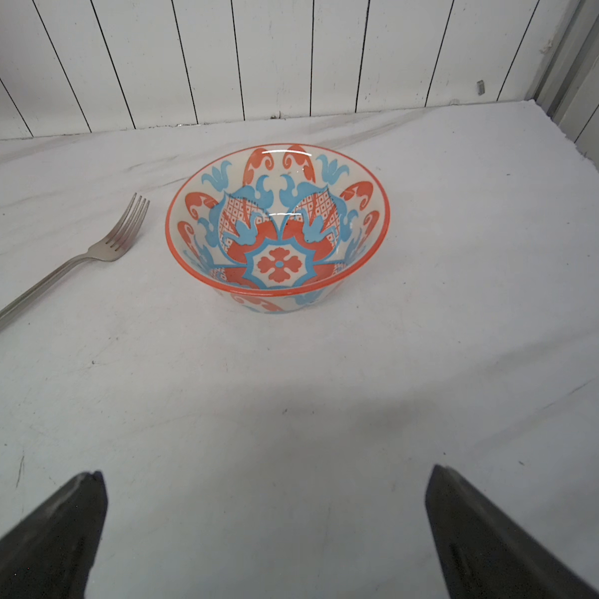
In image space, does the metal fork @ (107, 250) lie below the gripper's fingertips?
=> No.
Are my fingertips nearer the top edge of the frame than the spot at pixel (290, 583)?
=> Yes.
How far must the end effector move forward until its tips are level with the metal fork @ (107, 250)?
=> 7.2 inches along the approach axis.
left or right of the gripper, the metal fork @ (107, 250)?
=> I'm going with left.
